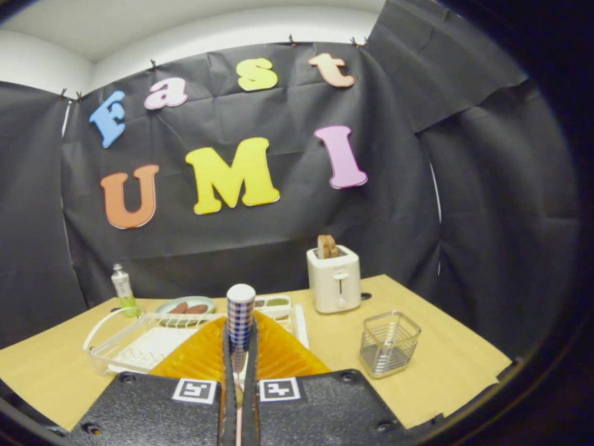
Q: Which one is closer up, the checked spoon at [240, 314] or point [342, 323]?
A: the checked spoon at [240, 314]
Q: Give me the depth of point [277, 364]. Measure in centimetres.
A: 8.3 cm
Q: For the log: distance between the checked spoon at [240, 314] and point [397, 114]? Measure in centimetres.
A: 119.1 cm
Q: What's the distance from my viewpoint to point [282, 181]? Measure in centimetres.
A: 93.1 cm
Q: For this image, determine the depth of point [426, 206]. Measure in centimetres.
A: 96.4 cm
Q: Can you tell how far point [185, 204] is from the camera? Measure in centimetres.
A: 87.7 cm
